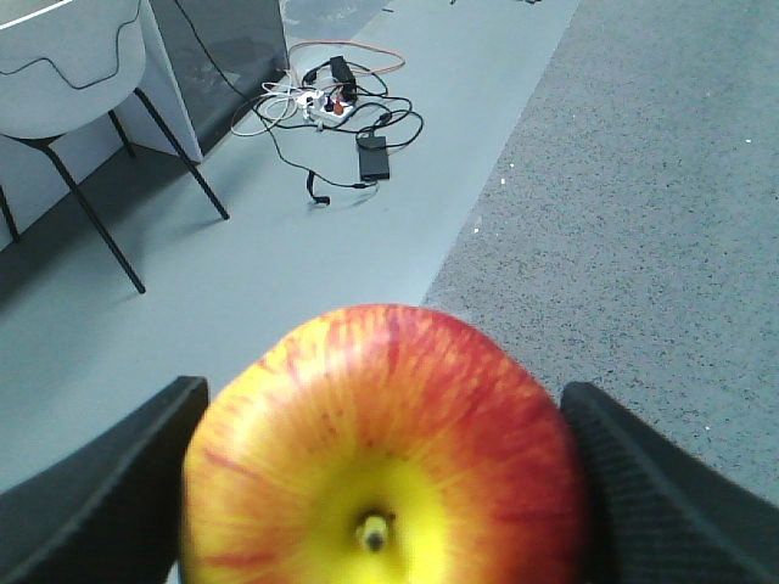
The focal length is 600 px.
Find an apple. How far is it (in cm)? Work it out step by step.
Pixel: (385, 450)
Edge pixels: (190, 444), (573, 444)
Size in the image = 573 - 190 = 383 px
Actual size ≈ 6.3 cm
Distance = focal length × actual size / size in the image = 600 × 6.3 / 383 = 9.9 cm
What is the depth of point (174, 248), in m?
1.852
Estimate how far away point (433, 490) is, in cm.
9.3
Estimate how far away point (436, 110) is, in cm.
225.9
